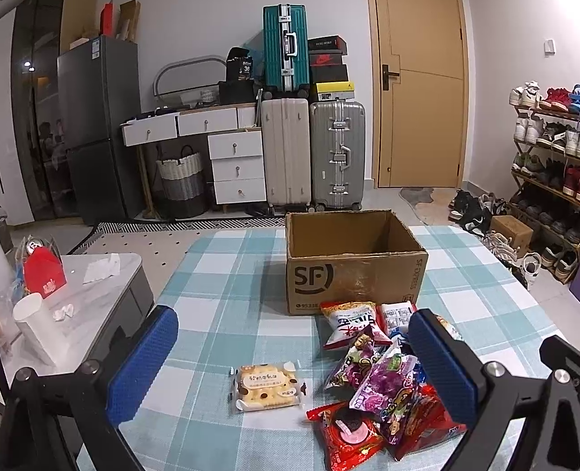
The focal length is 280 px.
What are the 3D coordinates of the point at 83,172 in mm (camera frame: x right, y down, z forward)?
(-1835, -544, 1904)

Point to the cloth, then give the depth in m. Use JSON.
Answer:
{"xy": [227, 306], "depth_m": 0.498}

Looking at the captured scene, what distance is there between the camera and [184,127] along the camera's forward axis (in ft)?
5.805

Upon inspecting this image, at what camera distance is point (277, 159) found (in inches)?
74.96

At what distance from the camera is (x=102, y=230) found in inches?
78.81

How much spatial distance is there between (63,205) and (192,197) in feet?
5.247

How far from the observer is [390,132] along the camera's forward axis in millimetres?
2236

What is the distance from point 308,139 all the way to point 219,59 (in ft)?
3.582

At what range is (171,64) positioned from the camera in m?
1.960

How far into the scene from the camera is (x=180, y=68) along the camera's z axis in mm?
1980

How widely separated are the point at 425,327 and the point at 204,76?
8.196 ft

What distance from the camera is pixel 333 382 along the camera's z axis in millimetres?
312

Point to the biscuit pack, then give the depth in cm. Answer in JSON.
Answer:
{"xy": [268, 385], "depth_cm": 32.3}

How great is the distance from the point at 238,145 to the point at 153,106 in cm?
108.3

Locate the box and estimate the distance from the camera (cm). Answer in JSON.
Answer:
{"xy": [354, 256], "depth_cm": 41.6}

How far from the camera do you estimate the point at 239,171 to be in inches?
75.95

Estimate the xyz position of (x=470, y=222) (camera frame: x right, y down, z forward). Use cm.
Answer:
(131.3, -8.8, 171.2)

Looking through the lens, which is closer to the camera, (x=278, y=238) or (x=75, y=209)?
(x=278, y=238)

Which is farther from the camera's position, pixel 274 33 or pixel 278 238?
pixel 274 33

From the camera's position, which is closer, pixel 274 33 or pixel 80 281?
pixel 80 281
